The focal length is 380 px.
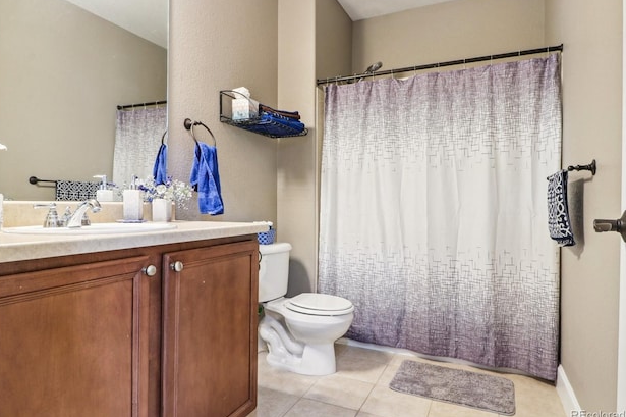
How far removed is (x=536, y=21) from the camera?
9.17 ft

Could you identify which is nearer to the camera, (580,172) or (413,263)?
(580,172)

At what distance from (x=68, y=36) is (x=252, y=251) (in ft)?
3.63

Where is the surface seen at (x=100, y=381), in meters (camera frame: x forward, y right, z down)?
(1.00, -0.56, 0.45)

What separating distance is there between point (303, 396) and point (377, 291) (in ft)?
2.79

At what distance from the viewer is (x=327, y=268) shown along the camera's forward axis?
8.82 feet

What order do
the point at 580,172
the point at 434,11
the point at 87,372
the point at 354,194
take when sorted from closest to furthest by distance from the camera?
the point at 87,372, the point at 580,172, the point at 354,194, the point at 434,11

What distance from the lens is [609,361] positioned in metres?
1.26

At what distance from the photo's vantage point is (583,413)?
1.57 metres

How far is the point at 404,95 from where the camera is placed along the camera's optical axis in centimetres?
248

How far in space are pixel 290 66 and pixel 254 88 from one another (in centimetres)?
39

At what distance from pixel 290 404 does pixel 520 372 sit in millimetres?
1356

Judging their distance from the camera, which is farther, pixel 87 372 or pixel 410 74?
pixel 410 74

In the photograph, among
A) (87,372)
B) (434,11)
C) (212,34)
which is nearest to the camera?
(87,372)

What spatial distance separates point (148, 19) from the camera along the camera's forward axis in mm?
1802

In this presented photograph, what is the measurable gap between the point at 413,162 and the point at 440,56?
118 centimetres

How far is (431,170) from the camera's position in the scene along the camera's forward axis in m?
2.41

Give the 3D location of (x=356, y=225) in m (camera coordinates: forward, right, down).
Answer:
(2.62, 0.30, 0.12)

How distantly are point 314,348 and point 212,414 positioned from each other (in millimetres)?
929

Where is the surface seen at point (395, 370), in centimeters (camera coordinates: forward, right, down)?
(229, 49, 96)

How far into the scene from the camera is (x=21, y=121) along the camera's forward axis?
4.37 feet

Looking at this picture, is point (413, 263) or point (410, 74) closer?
point (413, 263)

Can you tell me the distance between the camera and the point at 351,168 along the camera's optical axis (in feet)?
8.58
